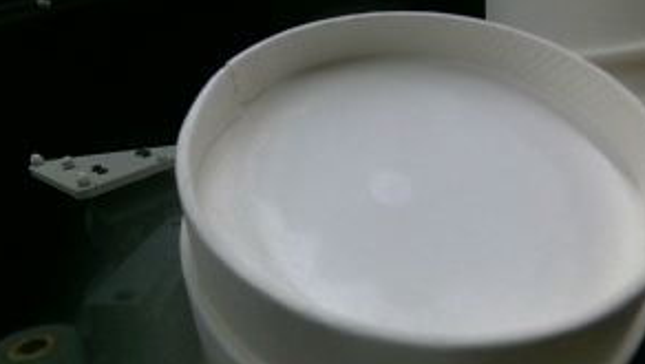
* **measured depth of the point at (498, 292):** 6 cm
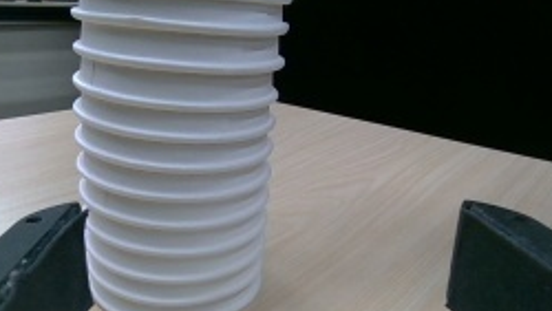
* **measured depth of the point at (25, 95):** 161 cm
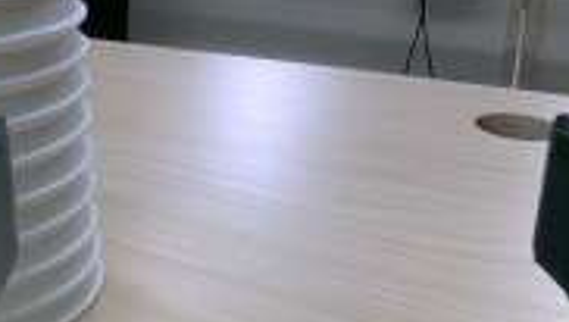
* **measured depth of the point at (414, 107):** 45 cm
